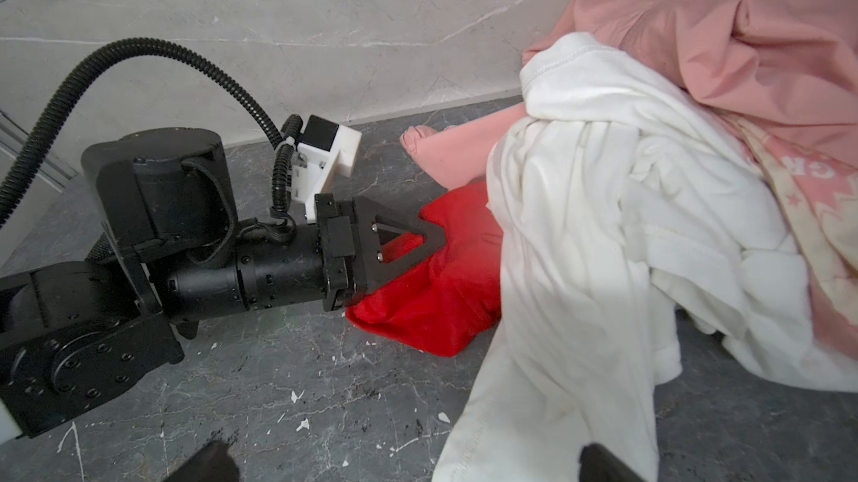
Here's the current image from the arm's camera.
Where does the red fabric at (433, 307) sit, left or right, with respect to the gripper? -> Right
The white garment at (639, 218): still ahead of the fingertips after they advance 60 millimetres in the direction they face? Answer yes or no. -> Yes
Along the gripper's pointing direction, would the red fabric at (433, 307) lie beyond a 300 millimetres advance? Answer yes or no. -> No
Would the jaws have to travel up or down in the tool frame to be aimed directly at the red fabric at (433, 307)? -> Down
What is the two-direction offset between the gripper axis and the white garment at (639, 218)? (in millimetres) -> Right: 120 millimetres, then up: 23 millimetres
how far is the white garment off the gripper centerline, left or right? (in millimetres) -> Right: 120 millimetres
